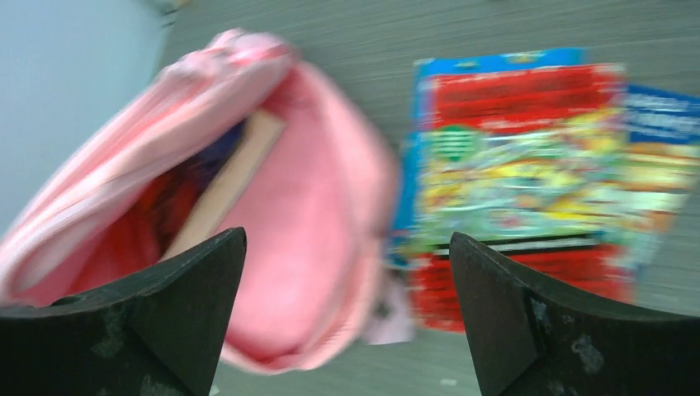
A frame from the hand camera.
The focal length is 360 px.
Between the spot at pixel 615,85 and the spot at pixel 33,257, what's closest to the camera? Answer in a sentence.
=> Looking at the spot at pixel 615,85 and the spot at pixel 33,257, the camera sits closer to the spot at pixel 33,257.
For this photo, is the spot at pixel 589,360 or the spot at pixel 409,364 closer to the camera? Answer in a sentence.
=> From the camera's viewpoint, the closer of the spot at pixel 589,360 and the spot at pixel 409,364 is the spot at pixel 589,360.
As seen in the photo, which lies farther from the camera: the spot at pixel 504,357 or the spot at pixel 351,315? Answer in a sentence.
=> Of the pair the spot at pixel 504,357 and the spot at pixel 351,315, the one farther out is the spot at pixel 351,315.
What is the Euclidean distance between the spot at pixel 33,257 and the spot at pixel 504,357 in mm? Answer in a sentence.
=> From the spot at pixel 33,257 to the spot at pixel 504,357 it is 241 mm.
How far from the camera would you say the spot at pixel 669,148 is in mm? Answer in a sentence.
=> The spot at pixel 669,148 is at a depth of 253 mm.
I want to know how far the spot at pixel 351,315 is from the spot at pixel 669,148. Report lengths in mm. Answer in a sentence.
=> The spot at pixel 351,315 and the spot at pixel 669,148 are 269 mm apart.
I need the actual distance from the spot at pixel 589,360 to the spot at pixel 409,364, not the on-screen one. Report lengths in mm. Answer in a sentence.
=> The direct distance between the spot at pixel 589,360 and the spot at pixel 409,364 works out to 286 mm.
